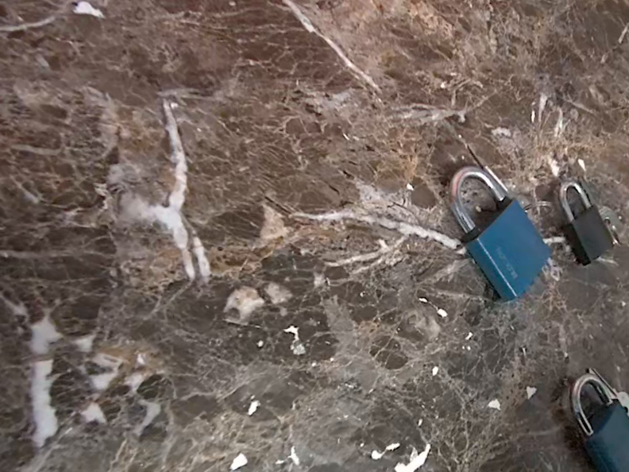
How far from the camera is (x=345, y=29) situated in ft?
0.986

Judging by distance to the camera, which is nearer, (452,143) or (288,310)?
(288,310)

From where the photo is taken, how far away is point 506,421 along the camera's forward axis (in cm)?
26.5

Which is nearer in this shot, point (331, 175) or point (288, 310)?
point (288, 310)

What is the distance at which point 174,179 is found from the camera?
24.1 cm

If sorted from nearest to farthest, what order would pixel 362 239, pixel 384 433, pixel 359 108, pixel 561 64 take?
pixel 384 433, pixel 362 239, pixel 359 108, pixel 561 64

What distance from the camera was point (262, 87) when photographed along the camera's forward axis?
27.0cm

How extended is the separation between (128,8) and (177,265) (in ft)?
0.336

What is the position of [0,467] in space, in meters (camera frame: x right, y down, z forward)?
(-0.095, 0.070, 0.191)

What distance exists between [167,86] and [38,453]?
0.139m

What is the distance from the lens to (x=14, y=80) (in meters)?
0.232

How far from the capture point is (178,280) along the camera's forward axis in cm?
22.9

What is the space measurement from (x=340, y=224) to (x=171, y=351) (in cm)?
9.2

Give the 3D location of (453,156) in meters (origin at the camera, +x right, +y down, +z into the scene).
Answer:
(0.081, -0.043, 0.305)

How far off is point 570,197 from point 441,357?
0.507 feet

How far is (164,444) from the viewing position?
8.18 inches

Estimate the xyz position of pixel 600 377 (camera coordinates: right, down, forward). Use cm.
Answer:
(17.7, 8.1, 29.6)

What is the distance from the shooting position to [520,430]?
0.266m

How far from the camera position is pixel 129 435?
205 mm

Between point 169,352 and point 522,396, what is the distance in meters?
0.180

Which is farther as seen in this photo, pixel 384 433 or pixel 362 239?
pixel 362 239

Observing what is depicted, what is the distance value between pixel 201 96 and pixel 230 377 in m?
0.113

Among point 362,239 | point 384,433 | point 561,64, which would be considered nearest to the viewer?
point 384,433
